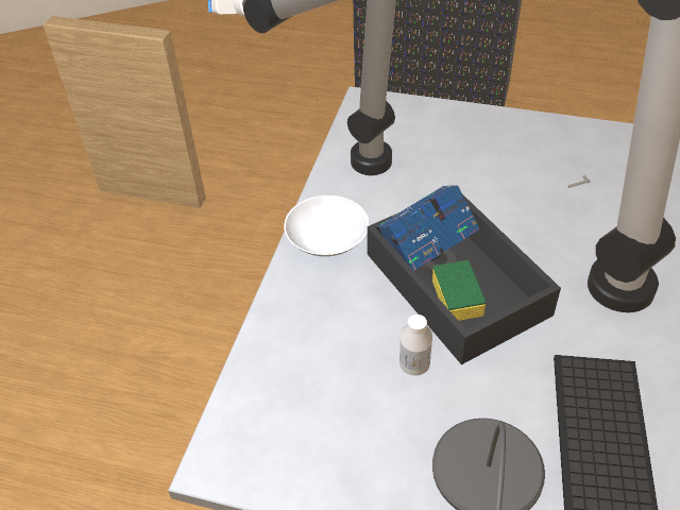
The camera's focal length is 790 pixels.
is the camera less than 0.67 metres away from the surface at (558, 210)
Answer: no
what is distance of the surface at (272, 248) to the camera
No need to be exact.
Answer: 2.6 metres
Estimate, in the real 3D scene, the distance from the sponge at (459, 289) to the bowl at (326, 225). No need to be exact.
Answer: 0.3 metres
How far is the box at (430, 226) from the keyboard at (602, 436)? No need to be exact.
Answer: 0.5 metres
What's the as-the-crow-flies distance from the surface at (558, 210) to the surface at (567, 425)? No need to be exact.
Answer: 0.5 metres
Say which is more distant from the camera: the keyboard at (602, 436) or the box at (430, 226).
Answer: the box
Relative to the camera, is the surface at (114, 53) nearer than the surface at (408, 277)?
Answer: no
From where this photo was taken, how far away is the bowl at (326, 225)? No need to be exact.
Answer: 1.5 metres
